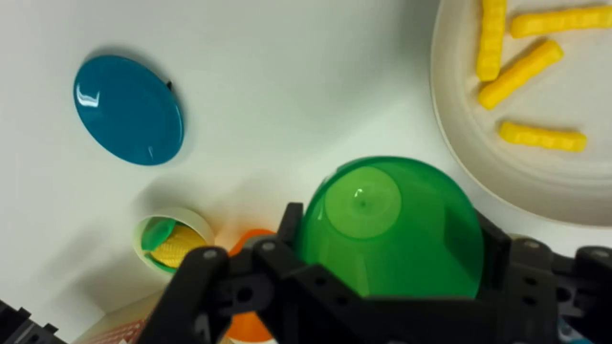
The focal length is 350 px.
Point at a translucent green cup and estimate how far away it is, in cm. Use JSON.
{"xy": [397, 229], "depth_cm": 16.4}
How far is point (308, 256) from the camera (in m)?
0.143
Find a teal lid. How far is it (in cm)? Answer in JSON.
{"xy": [129, 110], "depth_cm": 29.9}
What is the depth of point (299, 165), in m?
0.303
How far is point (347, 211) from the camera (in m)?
0.166
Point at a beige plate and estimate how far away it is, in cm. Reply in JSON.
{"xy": [459, 120], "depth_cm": 24.9}
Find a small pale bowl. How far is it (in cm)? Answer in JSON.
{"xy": [193, 217], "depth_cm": 33.0}
